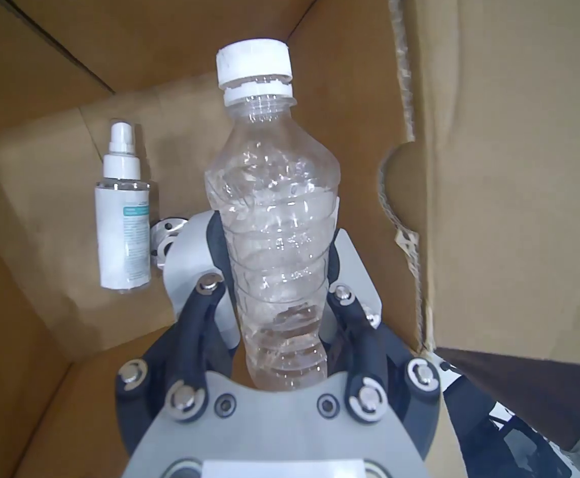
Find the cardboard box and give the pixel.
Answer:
(496,168)

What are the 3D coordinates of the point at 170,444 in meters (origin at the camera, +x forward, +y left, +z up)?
(0.053, 0.028, -0.048)

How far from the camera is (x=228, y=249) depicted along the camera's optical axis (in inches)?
4.46

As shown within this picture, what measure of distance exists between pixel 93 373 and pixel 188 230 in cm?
23.6

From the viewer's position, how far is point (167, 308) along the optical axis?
259 millimetres

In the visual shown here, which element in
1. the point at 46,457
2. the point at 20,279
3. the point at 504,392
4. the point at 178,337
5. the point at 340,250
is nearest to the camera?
the point at 178,337

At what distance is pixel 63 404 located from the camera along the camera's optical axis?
198mm

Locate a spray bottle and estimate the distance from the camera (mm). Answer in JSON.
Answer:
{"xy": [123, 218], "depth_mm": 182}

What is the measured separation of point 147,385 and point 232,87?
0.363 feet

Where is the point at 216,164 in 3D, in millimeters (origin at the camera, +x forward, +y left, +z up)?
(104, 32, 33)

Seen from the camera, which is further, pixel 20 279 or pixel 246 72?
pixel 20 279

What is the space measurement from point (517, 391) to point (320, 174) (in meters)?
0.88

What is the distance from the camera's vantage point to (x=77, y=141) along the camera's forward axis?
0.19 meters

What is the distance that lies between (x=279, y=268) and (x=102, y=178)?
19.4cm

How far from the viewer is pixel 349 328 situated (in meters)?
0.08

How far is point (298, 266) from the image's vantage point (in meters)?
0.11

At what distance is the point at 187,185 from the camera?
232 millimetres

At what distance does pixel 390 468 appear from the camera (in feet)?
0.18

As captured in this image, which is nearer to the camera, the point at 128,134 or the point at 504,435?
the point at 128,134
